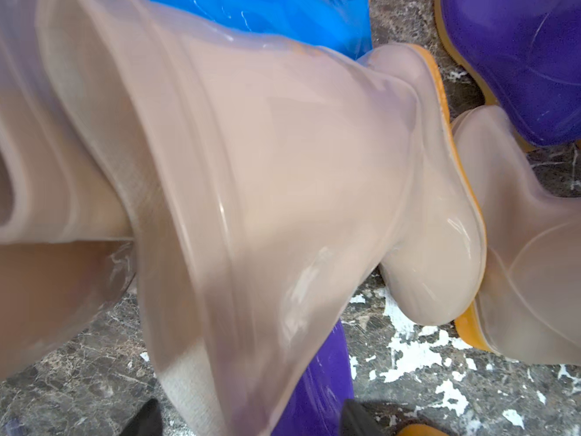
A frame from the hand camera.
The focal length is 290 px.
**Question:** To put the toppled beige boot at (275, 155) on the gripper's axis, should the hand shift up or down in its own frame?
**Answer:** Up.

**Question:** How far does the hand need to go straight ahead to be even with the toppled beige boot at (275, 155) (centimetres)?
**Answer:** About 3.0 centimetres.

